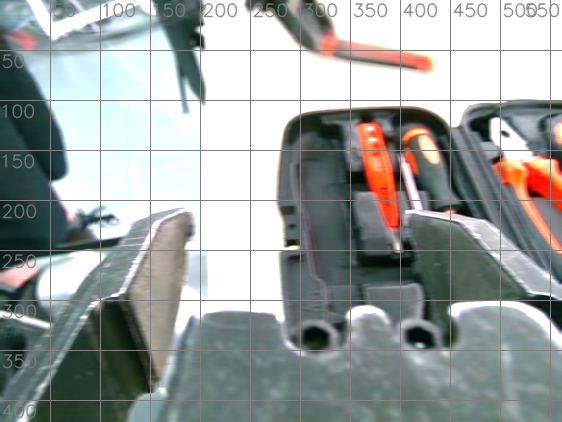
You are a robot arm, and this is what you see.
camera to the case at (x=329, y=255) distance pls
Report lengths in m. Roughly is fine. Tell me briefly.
Roughly 0.24 m from the viewpoint.
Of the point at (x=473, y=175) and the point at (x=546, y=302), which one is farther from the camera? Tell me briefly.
It would be the point at (x=473, y=175).
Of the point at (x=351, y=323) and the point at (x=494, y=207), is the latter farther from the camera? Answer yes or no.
yes
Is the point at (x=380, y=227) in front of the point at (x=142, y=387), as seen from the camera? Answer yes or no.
no
